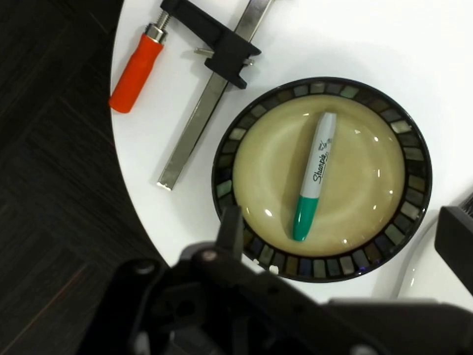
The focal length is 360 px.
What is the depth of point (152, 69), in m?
0.349
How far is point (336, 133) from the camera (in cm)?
36.1
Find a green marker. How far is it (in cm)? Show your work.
Position in the image: (315, 173)
Edges: (298, 241), (329, 112)
Apparent size = sqrt((329 - 298)^2 + (241 - 112)^2) = 133 px
Real size ≈ 12.9 cm
Depth = focal length * real size / apparent size = 360 * 12.9 / 133 = 34.9 cm
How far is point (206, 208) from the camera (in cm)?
39.7
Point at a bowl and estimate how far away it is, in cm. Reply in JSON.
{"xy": [420, 182], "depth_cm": 34.3}
